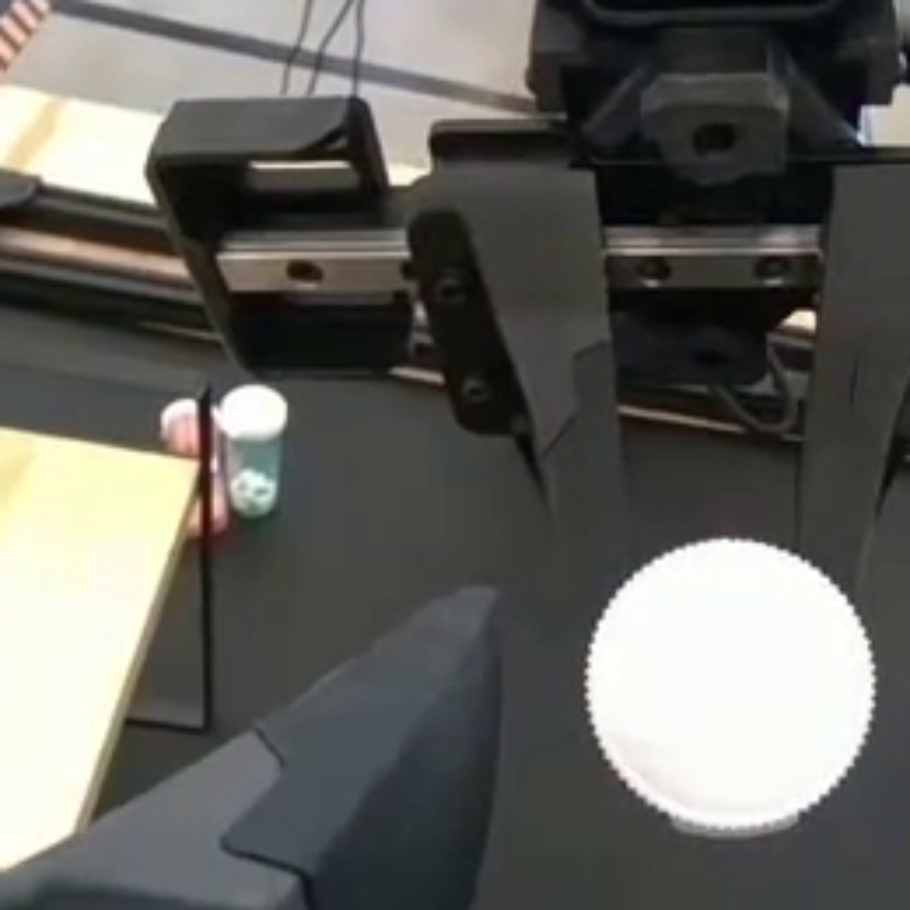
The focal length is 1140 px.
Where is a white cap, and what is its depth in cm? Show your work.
Location: (729, 659)
Edge pixels: (628, 582), (831, 785)
Apparent span = sqrt((831 - 628)^2 + (785 - 582)^2) = 287 px
Physical span ≈ 2.5 cm
Depth = focal length * physical span / apparent span = 1140 * 2.5 / 287 = 9.9 cm
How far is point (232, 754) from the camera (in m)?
0.072
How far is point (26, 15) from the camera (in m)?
2.155
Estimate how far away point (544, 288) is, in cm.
16.7
